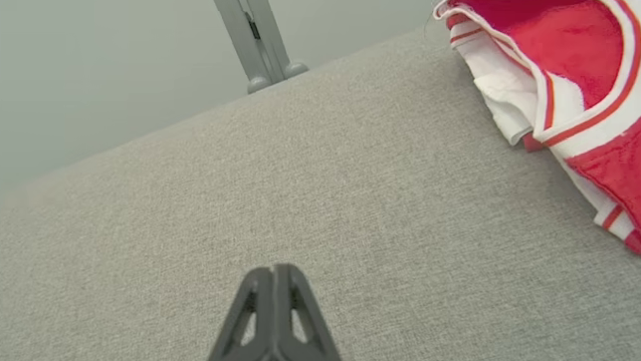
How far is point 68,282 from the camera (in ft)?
1.053

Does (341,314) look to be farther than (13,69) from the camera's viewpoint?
No

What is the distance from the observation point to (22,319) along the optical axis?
30.5cm

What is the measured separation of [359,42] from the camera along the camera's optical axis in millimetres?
850

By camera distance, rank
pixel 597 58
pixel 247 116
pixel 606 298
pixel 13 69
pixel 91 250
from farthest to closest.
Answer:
pixel 13 69
pixel 247 116
pixel 91 250
pixel 597 58
pixel 606 298

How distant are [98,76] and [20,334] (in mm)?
621

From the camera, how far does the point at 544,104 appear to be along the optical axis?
9.88 inches

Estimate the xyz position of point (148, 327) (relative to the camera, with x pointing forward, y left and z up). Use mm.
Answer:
(267, 99, -85)

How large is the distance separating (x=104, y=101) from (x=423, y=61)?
24.84 inches

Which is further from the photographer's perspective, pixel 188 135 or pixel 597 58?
pixel 188 135

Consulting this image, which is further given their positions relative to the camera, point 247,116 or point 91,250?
point 247,116

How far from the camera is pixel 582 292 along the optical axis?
217 millimetres

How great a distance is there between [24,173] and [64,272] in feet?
2.252

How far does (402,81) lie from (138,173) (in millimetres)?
232

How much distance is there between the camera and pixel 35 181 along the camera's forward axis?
1.646 ft

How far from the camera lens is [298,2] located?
2.651 feet

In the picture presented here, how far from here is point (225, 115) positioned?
466mm

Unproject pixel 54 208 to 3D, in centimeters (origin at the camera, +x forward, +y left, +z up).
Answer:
(41.9, 24.1, -2.4)

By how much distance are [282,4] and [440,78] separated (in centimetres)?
49.4

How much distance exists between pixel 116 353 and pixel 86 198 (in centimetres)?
19.9

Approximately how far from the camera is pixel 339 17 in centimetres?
83.0

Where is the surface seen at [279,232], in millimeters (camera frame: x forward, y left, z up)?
(295, 25, -32)

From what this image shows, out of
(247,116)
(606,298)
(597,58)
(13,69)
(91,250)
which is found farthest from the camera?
(13,69)
